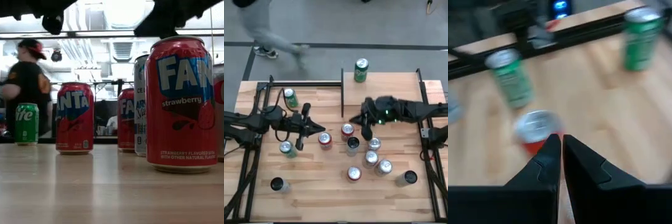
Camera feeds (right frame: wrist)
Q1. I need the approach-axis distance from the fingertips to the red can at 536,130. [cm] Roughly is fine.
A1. 15 cm.

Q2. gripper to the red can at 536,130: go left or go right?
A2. Left.

